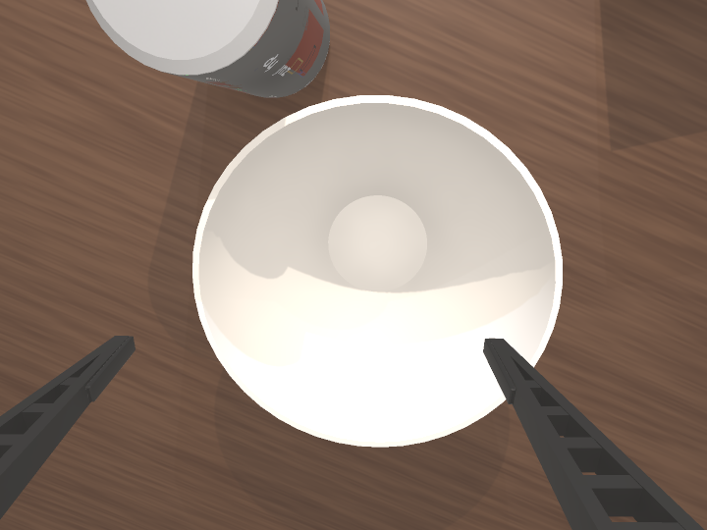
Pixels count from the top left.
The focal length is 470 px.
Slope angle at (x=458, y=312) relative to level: 56°
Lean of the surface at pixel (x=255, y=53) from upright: 0°
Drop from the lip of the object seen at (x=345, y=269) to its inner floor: 0.083 meters
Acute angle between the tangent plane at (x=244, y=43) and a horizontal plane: 46°
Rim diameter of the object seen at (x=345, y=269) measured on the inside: 0.153 meters
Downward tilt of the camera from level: 73°
